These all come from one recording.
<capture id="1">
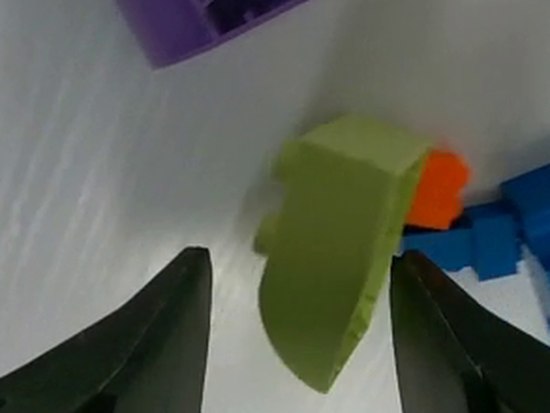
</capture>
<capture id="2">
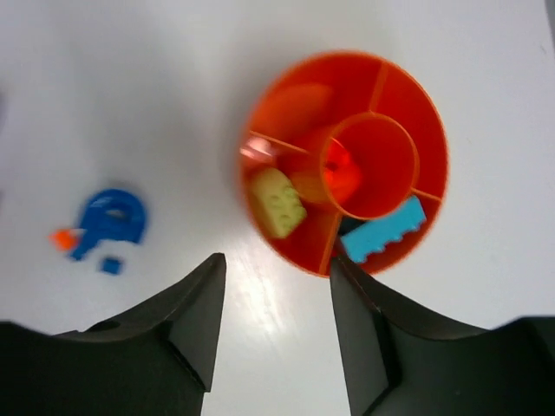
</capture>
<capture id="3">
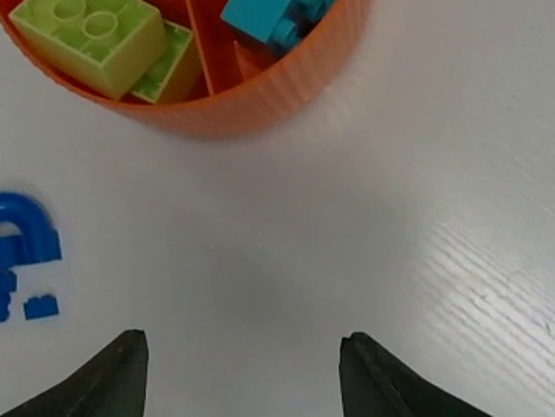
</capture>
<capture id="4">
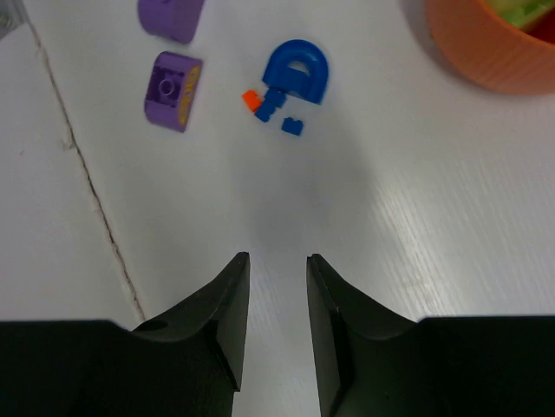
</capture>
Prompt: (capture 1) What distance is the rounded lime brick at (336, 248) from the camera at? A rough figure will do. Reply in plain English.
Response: Somewhere near 13 centimeters.

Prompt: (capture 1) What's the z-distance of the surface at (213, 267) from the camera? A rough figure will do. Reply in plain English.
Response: 17 centimeters.

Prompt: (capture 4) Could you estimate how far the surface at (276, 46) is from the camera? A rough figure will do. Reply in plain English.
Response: 28 centimeters or so.

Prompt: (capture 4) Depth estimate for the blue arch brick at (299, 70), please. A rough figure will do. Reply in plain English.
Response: 26 centimeters, roughly.

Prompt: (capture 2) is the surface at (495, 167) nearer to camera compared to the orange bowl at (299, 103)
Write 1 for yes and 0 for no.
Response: 0

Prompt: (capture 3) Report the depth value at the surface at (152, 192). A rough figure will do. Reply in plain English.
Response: Its depth is about 31 centimeters.

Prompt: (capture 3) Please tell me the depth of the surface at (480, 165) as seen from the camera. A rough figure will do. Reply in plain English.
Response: Roughly 29 centimeters.

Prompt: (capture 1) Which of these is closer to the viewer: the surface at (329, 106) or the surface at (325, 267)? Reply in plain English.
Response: That would be the surface at (325, 267).

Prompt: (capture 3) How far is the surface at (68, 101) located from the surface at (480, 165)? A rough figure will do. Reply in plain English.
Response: 21 centimeters

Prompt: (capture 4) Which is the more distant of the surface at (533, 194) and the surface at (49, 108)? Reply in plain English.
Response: I'd go with the surface at (49, 108).

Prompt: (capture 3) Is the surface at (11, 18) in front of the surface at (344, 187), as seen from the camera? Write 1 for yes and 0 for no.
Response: 1

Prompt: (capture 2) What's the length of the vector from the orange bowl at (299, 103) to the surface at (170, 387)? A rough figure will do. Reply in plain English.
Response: 24 centimeters or so.

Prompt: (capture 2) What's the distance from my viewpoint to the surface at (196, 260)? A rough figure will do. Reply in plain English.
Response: Estimated at 29 centimeters.

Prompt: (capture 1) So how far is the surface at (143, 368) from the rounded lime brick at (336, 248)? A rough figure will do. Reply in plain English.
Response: Around 5 centimeters, point to point.

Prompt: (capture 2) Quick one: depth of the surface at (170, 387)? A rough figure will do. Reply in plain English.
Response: About 7 centimeters from the camera.

